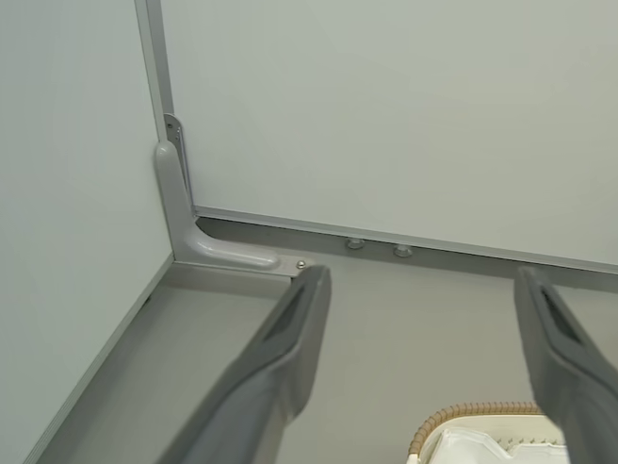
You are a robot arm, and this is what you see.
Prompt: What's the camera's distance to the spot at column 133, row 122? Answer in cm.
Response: 60.7 centimeters

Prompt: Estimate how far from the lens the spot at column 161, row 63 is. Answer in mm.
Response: 740 millimeters

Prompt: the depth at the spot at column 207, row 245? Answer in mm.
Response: 750 millimeters

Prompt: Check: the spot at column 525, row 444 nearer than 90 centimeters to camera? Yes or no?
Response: yes

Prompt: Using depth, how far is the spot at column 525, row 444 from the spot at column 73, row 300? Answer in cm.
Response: 50.8 centimeters

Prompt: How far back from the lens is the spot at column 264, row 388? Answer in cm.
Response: 8.3 centimeters

